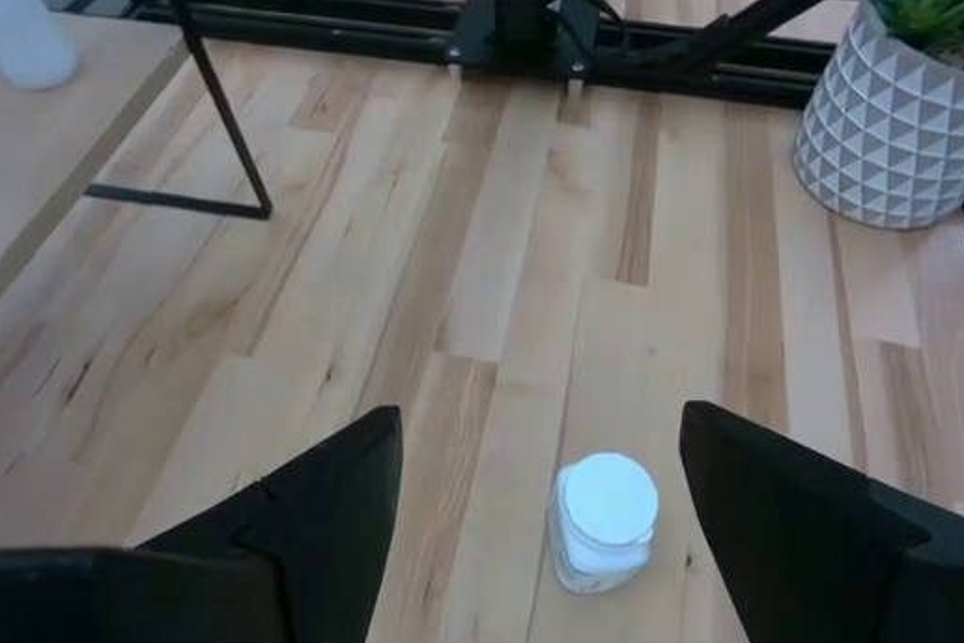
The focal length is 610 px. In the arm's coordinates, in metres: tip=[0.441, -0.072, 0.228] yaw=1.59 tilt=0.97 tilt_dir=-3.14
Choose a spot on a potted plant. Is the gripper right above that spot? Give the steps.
Potted plant: at (951, 70)
Going straight down, the gripper lands at: (497, 640)
Error right in the picture: about 0.263 m
Error up in the picture: about 0.278 m
Picture right, in the arm's axes = (cos(yaw), sin(yaw)) = (cos(1.59), sin(1.59)) = (-0.019, 1.000)
Picture up, in the arm's axes = (-sin(yaw), cos(yaw)) = (-1.000, -0.019)
Move = error right * picture right + error up * picture up = 0.263 * (-0.019, 1.000) + 0.278 * (-1.000, -0.019) = (-0.283, 0.258) m
Target = tip + move = (0.441, -0.072) + (-0.283, 0.258) = (0.158, 0.186) m
Length of the move = sqrt((-0.283)^2 + 0.258^2) = 0.383 m
Lined up (within 0.02 m)? 0.383 >= 0.02, so no
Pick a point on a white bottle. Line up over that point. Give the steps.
White bottle: at (606, 496)
Going straight down, the gripper lands at: (497, 640)
Error right in the picture: about 0.043 m
Error up in the picture: about 0.043 m
Picture right, in the arm's axes = (cos(yaw), sin(yaw)) = (cos(1.59), sin(1.59)) = (-0.019, 1.000)
Picture up, in the arm's axes = (-sin(yaw), cos(yaw)) = (-1.000, -0.019)
Move = error right * picture right + error up * picture up = 0.043 * (-0.019, 1.000) + 0.043 * (-1.000, -0.019) = (-0.044, 0.042) m
Target = tip + move = (0.441, -0.072) + (-0.044, 0.042) = (0.397, -0.030) m
Length of the move = sqrt((-0.044)^2 + 0.042^2) = 0.061 m
Lined up to begin with (within 0.02 m)? 0.061 >= 0.02, so no
